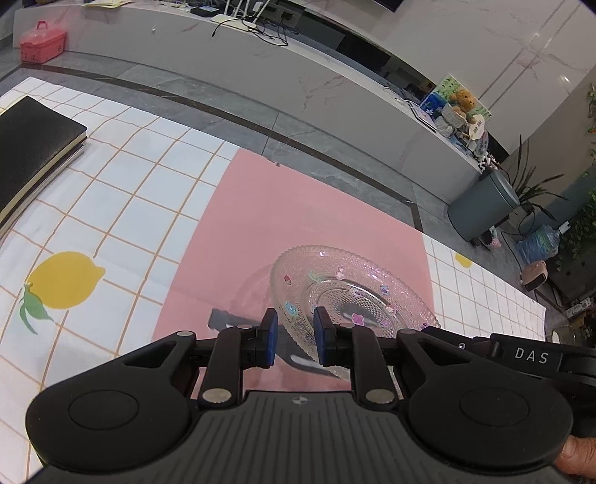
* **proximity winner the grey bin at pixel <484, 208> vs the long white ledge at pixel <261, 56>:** long white ledge
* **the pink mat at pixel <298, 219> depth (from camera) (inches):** 12
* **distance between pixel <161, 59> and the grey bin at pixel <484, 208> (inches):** 71
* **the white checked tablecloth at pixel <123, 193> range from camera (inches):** 9
